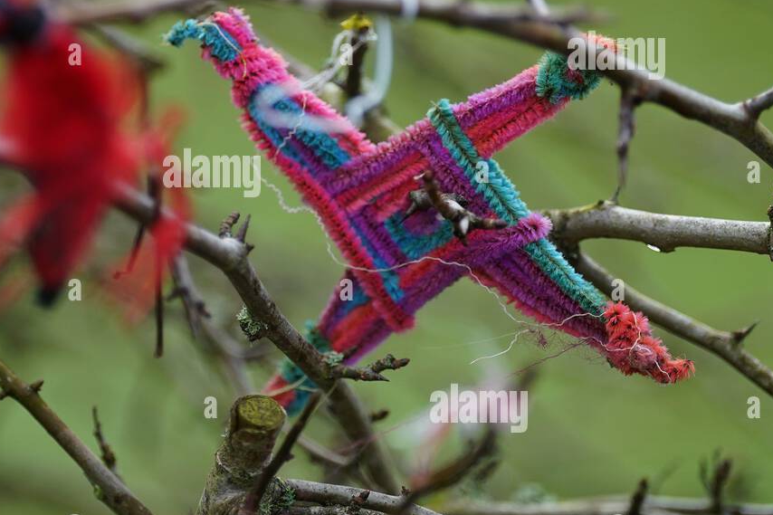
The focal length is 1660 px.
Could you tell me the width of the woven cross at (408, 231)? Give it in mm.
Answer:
132 millimeters.
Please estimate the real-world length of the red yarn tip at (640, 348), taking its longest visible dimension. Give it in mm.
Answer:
21 millimeters.
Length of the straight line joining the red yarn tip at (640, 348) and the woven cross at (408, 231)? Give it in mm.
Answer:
54 millimeters.
